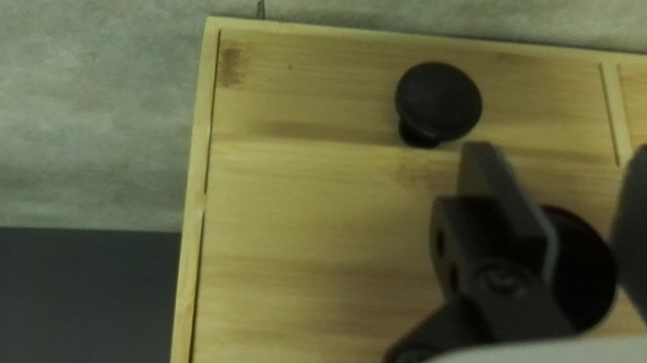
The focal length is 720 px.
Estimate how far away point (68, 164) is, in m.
0.430
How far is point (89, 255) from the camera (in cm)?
54.3
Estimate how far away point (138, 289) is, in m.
0.536
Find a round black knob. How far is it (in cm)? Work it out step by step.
Pixel: (437, 95)
Opposite edges: (396, 110), (480, 97)
Size in pixels = √((480 − 396)² + (110 − 97)²) = 85 px
True size ≈ 2.7 cm
Depth = focal length × true size / size in pixels = 720 × 2.7 / 85 = 22.9 cm
